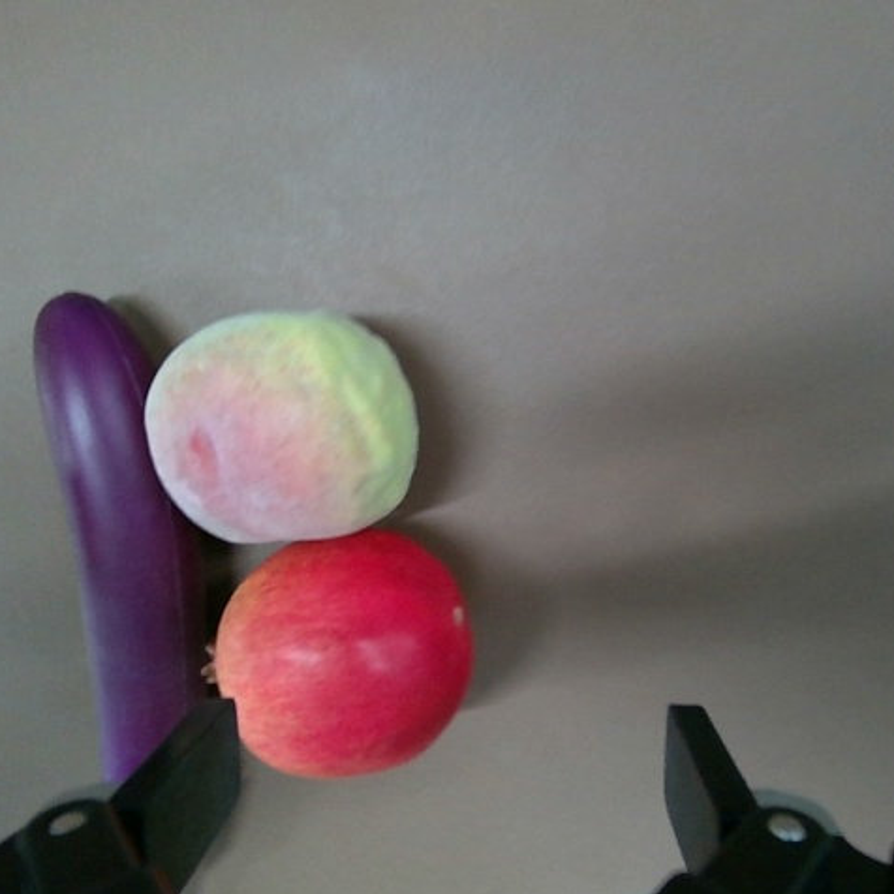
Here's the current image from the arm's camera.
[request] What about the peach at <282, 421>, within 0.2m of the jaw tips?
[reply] yes
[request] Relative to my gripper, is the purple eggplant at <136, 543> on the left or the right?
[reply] Horizontally, the purple eggplant at <136, 543> is offset from the gripper to the left.
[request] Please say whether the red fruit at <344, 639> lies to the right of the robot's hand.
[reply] no
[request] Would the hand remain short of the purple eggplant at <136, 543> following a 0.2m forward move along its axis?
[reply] no
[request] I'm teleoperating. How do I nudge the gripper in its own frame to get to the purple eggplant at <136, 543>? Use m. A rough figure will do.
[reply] In gripper coordinates, the offset from the fingertips to the purple eggplant at <136, 543> is 0.11m to the left, 0.02m up and 0.08m forward.
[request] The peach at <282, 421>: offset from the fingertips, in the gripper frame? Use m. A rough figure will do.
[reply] Using the gripper's own axes, the move from the fingertips to the peach at <282, 421> is 0.05m to the left, 0.06m up and 0.04m forward.
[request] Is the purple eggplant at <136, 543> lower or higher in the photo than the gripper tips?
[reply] In the photo, the purple eggplant at <136, 543> appears higher than the gripper tips.
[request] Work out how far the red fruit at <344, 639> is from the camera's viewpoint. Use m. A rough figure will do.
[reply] In this image, the depth of the red fruit at <344, 639> is roughly 0.20m.
